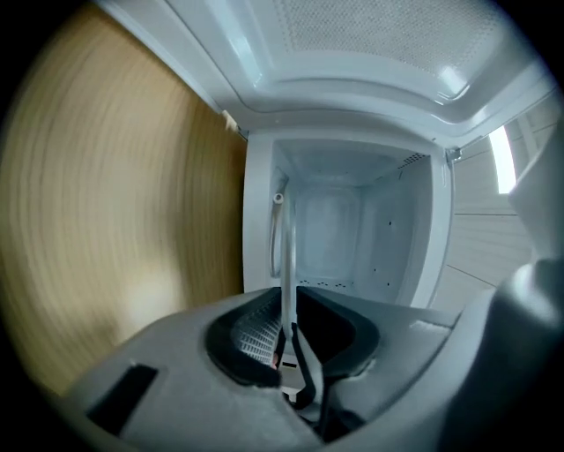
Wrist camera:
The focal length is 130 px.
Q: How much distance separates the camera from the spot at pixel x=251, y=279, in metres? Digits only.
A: 0.137
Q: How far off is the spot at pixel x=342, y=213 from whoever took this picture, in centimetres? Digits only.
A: 34.2
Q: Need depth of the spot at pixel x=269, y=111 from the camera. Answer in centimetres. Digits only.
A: 8.3
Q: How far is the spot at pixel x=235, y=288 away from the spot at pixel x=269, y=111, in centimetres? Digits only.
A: 19.2
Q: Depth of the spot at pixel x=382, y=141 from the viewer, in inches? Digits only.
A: 3.8
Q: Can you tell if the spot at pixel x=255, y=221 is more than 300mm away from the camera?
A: nope
